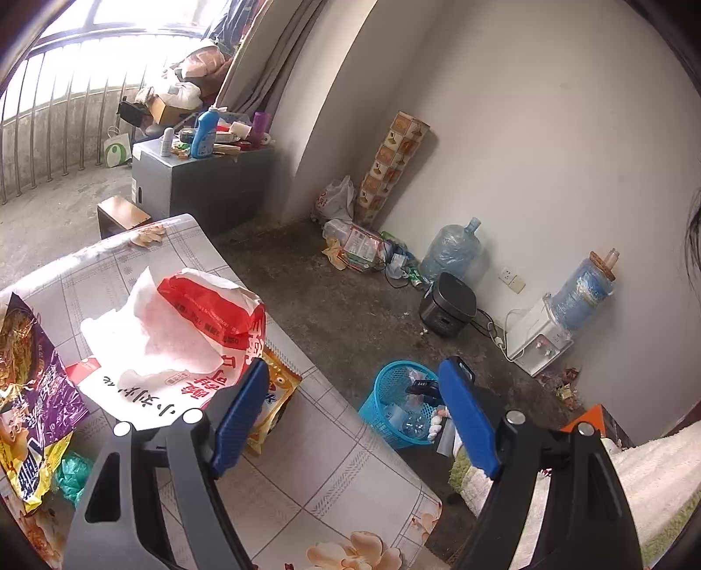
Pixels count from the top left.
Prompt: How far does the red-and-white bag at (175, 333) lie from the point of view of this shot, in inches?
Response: 9.5 inches

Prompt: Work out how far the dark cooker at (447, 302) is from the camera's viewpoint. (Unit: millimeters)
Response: 1136 millimeters

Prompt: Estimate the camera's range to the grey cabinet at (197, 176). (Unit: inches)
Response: 30.8 inches

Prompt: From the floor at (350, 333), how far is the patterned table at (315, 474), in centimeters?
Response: 82.8 centimeters

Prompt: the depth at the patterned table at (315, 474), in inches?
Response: 8.8 inches

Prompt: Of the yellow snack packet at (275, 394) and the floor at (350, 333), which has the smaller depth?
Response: the yellow snack packet

